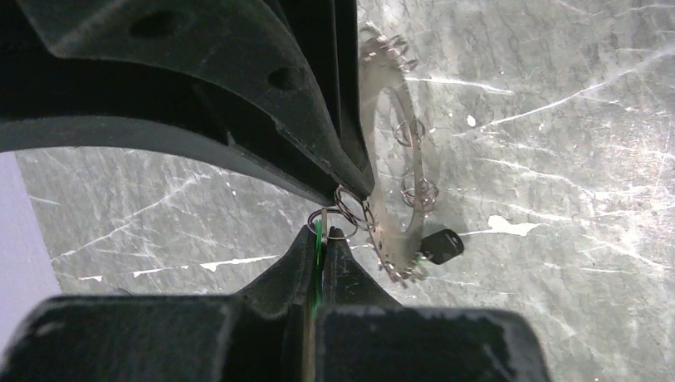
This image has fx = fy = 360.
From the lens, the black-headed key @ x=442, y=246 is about 28 cm away.
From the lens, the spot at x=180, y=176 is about 38 cm away.
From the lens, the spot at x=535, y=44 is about 24 cm away.
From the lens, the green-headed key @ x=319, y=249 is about 12 cm away.
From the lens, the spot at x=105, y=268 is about 46 cm away.
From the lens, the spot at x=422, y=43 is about 26 cm away.
